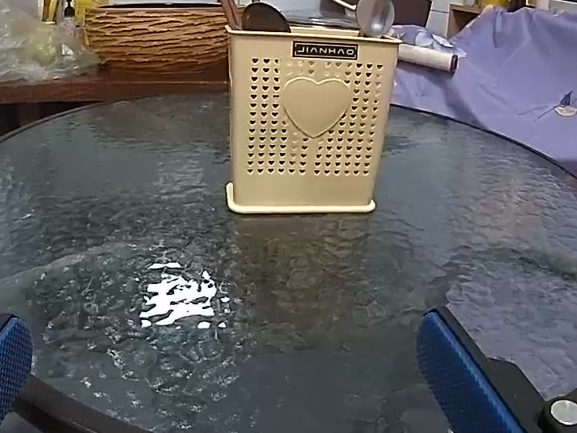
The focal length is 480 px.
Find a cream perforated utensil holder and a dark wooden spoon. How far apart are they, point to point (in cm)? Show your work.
Cream perforated utensil holder: at (310, 119), depth: about 38.6 cm
Dark wooden spoon: at (264, 15), depth: about 36.9 cm
Offset across the image: about 9.0 cm
Depth offset = 38.6 - 36.9 = 1.7 cm
Distance = sqrt(offset across the image^2 + depth offset^2) = sqrt(9.0^2 + 1.7^2) = 9.2 cm
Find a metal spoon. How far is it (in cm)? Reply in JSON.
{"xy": [376, 13], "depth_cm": 38.9}
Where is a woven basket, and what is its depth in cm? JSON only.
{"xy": [149, 37], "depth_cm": 94.5}
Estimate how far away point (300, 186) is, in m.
0.413
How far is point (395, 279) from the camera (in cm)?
32.9
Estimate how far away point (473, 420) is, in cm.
7.7
